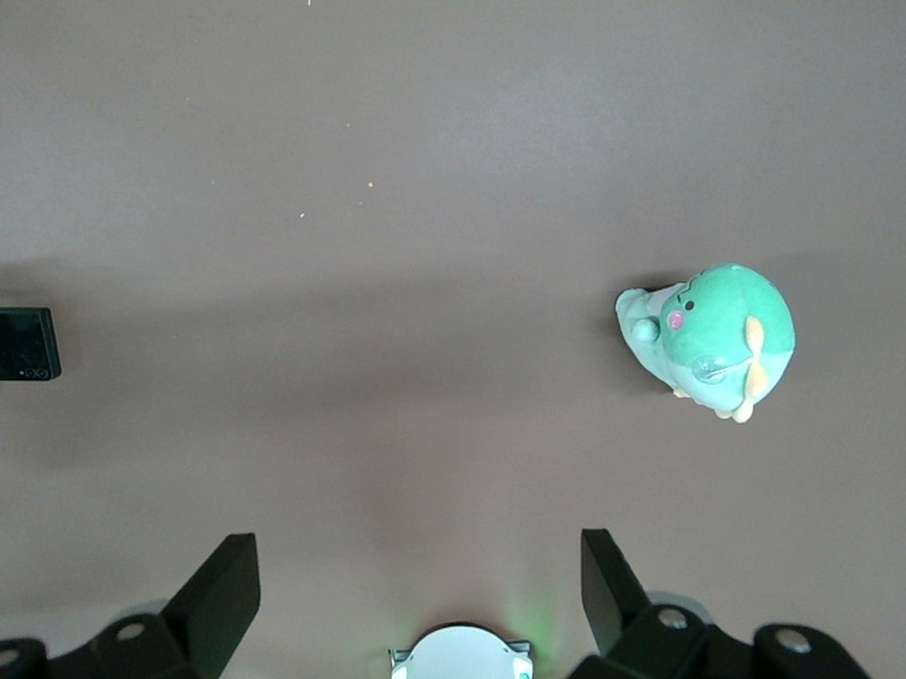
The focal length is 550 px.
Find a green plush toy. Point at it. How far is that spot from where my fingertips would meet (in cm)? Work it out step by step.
Where the fingertips would meet: at (420, 541), depth ~ 16.4 cm
Green plush toy: at (715, 341), depth ~ 43.2 cm
Ahead = object depth - fingertip depth = 43.2 - 16.4 = 26.8 cm
Right of the fingertips ~ 21.6 cm
Down from the fingertips ~ -6.0 cm
Total distance = sqrt(ahead**2 + right**2 + down**2) = sqrt(26.8**2 + 21.6**2 + (-6.0)**2) = 34.9 cm
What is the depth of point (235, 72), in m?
0.54
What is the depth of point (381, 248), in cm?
58.8
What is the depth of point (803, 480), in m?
0.65
